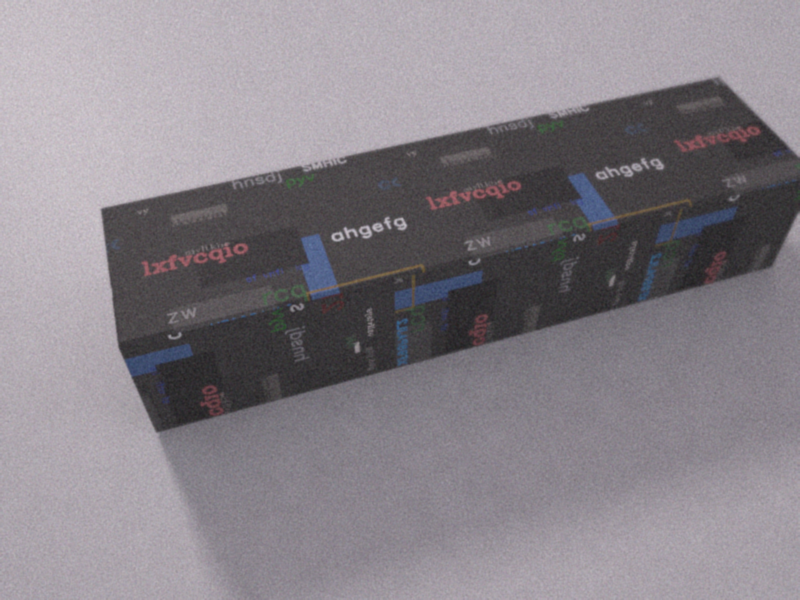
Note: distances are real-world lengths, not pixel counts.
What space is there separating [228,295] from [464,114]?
13.7 cm

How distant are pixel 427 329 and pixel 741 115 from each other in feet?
0.356

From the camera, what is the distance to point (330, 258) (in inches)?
7.69

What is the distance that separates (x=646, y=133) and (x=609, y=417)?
0.258 feet

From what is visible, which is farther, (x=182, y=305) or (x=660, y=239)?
(x=660, y=239)

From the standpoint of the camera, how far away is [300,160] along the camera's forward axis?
276mm

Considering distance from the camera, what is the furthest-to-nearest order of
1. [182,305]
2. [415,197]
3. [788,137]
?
[788,137]
[415,197]
[182,305]

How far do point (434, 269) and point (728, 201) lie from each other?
8.0cm

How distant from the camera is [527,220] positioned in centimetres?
20.3

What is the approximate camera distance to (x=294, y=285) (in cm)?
19.0

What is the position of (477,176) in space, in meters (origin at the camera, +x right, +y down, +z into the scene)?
(0.020, -0.032, 0.214)

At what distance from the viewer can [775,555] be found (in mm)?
185

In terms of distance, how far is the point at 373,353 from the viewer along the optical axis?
21.1 cm

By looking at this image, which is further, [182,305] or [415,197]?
[415,197]

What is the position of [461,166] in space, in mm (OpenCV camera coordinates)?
(16, -35, 217)

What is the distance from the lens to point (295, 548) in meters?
0.187

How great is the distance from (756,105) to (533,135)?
0.117 m

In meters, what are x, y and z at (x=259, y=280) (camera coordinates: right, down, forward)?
(-0.033, -0.005, 0.191)

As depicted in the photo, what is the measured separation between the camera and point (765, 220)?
0.222 m

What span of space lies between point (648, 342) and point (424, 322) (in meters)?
0.064

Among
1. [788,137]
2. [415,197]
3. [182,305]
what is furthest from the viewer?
[788,137]

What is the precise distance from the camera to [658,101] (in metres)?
0.235

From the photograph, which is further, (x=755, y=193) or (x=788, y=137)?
(x=788, y=137)
